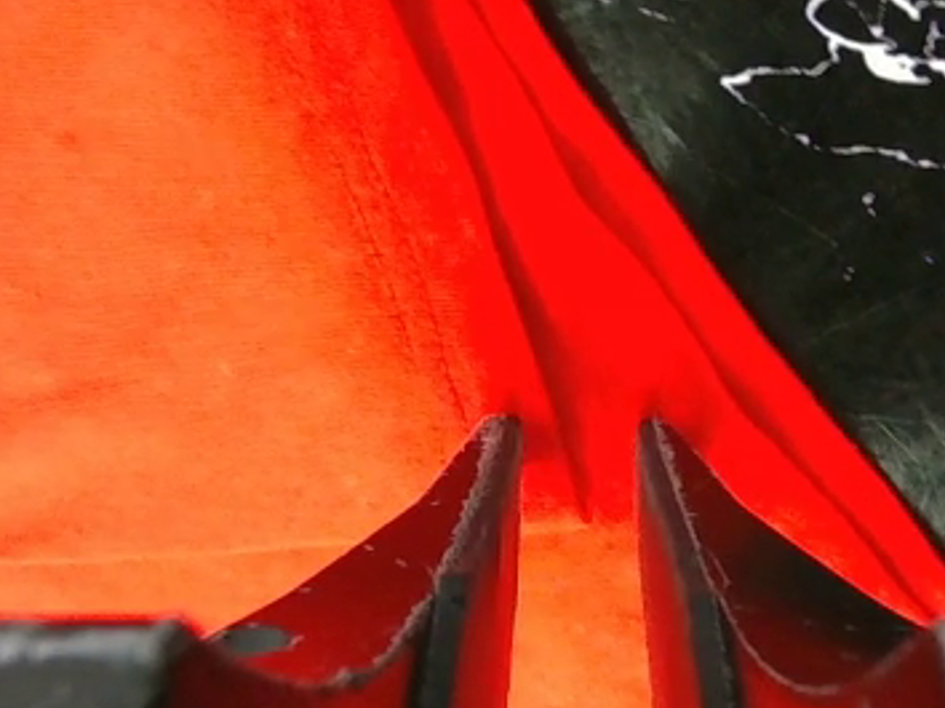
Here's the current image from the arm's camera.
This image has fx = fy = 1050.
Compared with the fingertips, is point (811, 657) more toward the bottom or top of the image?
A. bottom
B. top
A

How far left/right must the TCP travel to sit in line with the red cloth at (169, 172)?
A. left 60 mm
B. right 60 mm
A

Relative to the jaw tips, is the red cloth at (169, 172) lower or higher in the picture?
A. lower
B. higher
B

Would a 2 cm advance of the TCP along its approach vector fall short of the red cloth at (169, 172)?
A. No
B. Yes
B

